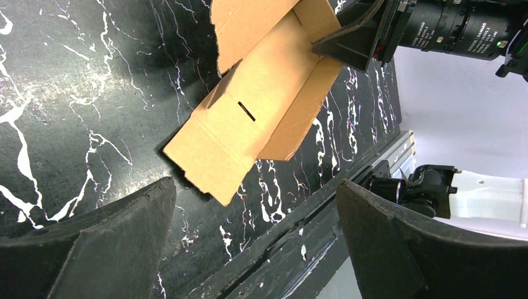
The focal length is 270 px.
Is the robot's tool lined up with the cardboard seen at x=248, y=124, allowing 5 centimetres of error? No
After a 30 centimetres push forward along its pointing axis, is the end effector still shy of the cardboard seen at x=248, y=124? No
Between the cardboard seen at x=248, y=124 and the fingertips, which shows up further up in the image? The cardboard seen at x=248, y=124
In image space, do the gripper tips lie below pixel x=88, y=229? No
